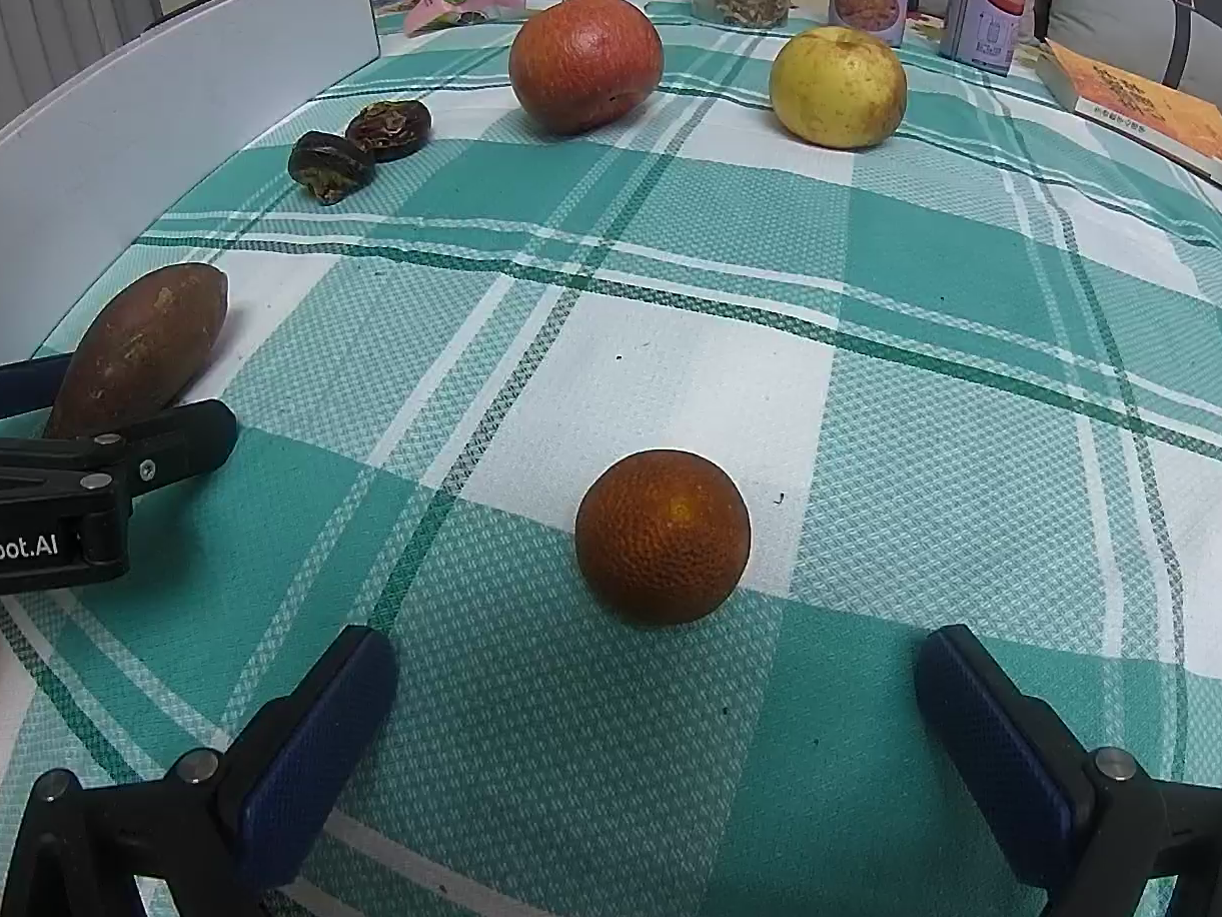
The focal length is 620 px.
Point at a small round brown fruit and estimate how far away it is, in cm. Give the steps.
Position in the image: (663, 527)
Opposite edges: (575, 537), (750, 537)
Size in the image = 750 - 575 = 175 px
Physical size ≈ 3.0 cm
Depth = focal length × physical size / size in the image = 620 × 3.0 / 175 = 10.6 cm
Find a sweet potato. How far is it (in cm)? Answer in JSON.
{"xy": [151, 337], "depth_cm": 13.3}
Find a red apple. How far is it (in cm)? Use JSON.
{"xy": [584, 57], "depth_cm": 20.8}
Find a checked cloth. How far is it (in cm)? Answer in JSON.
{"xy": [1002, 373], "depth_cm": 15.5}
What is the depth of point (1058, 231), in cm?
21.0
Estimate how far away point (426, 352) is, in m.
0.16
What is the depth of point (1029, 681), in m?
0.10
